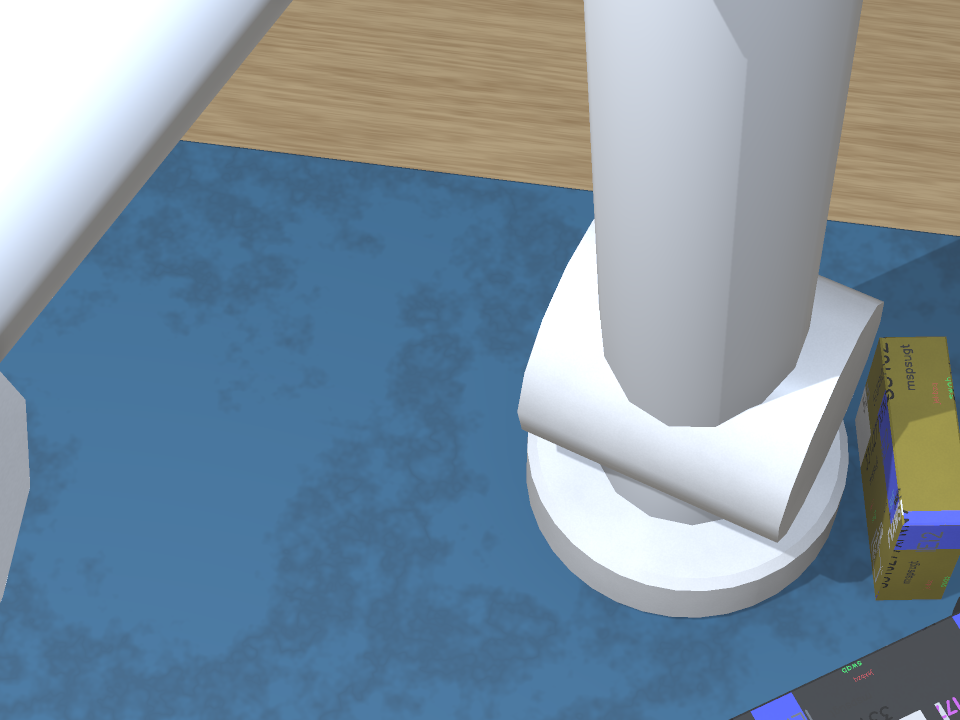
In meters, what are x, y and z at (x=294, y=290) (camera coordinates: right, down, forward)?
(-0.085, -0.032, 1.080)

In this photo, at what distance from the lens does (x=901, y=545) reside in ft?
3.133

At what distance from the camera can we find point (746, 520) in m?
0.923

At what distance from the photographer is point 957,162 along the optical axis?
85.91 inches

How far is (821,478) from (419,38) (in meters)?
1.326

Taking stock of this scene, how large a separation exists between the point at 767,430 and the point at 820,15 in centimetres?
28.6

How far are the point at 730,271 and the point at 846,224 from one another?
1.144 feet

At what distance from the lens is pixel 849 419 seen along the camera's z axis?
1047mm

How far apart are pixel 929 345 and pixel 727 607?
0.139m

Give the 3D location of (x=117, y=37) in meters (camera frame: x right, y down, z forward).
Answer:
(-0.055, -0.049, 0.359)

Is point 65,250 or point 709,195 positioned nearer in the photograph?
point 65,250

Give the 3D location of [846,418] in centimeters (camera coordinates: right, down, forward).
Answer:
(16.4, 2.6, 104.7)

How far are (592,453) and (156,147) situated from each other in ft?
1.869

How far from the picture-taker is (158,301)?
1077mm

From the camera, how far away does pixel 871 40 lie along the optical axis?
7.392 ft

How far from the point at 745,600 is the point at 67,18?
2.217ft

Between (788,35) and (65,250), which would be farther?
(788,35)

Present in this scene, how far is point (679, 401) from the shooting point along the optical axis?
0.877 m

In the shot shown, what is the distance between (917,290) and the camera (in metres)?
1.081

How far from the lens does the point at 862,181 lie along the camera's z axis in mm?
2171

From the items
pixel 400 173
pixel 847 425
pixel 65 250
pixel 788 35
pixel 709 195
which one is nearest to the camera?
pixel 65 250

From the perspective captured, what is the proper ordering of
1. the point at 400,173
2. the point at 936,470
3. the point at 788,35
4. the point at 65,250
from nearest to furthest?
1. the point at 65,250
2. the point at 788,35
3. the point at 936,470
4. the point at 400,173
